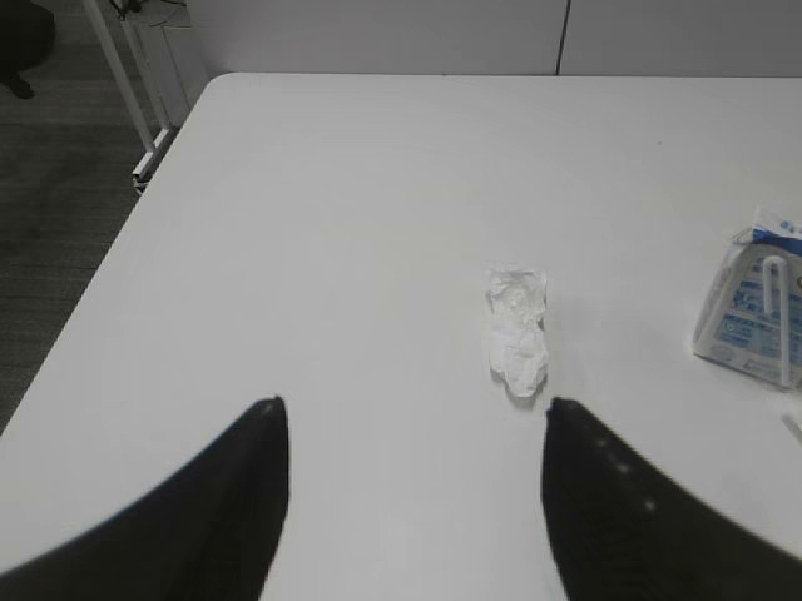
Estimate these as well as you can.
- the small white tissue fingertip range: 333 millimeters
